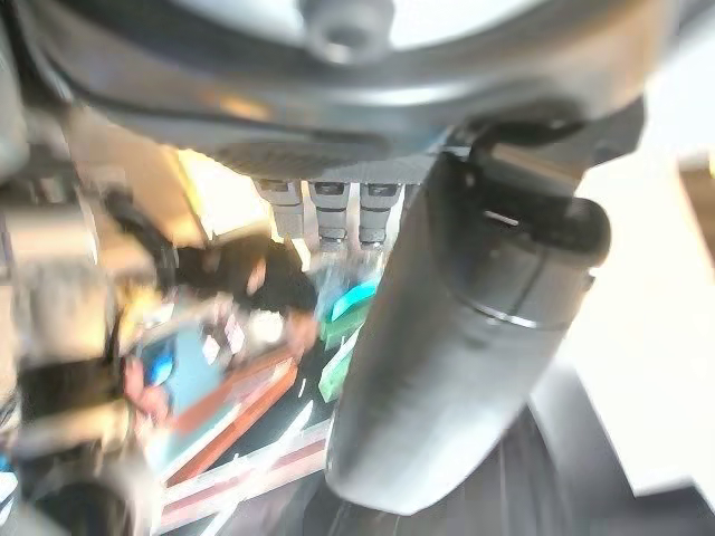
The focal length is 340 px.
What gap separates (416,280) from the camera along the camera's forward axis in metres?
0.064

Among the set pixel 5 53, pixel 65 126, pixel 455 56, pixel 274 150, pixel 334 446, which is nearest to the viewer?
pixel 455 56

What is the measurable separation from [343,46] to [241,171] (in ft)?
0.152

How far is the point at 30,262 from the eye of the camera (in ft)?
0.699

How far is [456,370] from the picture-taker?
64mm

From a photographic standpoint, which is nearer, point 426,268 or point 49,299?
point 426,268

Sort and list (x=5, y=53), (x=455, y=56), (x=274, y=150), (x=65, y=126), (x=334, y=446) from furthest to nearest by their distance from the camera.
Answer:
(x=65, y=126) → (x=5, y=53) → (x=334, y=446) → (x=274, y=150) → (x=455, y=56)

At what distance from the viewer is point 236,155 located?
2.91 inches

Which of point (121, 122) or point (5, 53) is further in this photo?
point (5, 53)

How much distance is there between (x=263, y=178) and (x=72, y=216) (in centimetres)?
21.2

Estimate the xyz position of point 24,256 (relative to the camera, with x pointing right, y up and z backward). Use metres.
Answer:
(-0.212, 0.014, -0.207)

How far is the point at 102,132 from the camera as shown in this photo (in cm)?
25.9

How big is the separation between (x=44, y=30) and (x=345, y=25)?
3.8 cm

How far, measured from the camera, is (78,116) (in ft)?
0.753

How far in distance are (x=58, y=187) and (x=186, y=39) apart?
0.243 meters

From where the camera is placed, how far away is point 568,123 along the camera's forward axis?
0.054 m

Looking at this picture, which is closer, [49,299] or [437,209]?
[437,209]

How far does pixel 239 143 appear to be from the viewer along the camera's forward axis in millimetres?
68

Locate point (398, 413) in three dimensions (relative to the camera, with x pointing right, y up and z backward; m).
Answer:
(0.006, -0.030, -0.076)

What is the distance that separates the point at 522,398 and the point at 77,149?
326 millimetres

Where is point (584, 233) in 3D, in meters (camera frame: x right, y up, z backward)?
(0.035, 0.007, -0.056)

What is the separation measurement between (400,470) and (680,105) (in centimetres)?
14.9

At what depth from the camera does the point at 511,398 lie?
0.221ft
